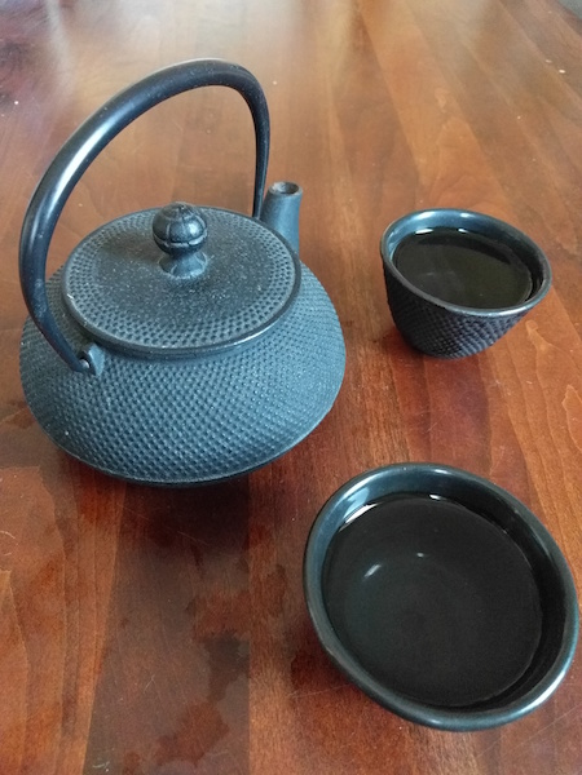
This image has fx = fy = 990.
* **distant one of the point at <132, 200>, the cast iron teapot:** point at <132, 200>
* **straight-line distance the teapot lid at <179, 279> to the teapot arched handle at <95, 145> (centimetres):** 6.4
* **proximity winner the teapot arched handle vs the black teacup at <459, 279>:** teapot arched handle
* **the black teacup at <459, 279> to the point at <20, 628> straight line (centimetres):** 24.6
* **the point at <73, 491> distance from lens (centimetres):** 39.9
